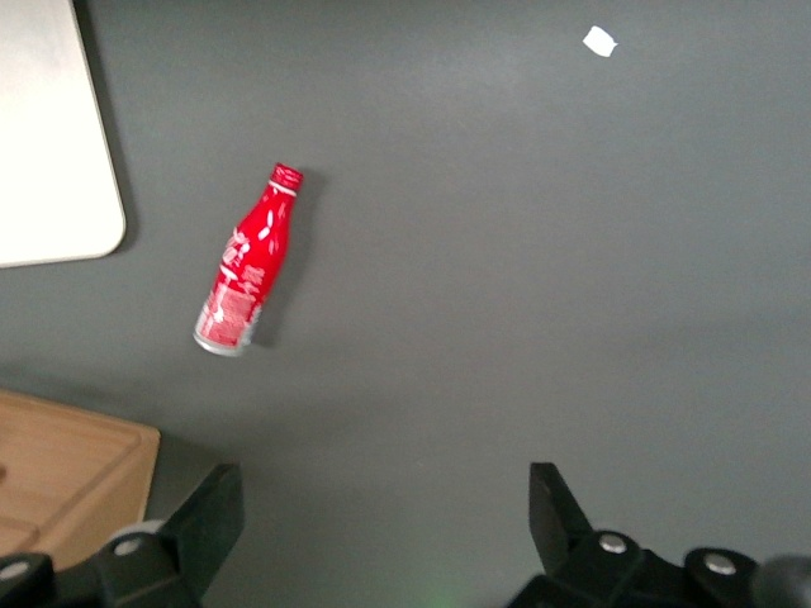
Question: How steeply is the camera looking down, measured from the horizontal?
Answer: About 77°

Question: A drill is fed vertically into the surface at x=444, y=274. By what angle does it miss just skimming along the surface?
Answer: About 90°

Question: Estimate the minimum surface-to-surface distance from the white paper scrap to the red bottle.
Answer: About 296 millimeters

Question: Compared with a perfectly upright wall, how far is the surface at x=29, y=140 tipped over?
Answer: About 89°

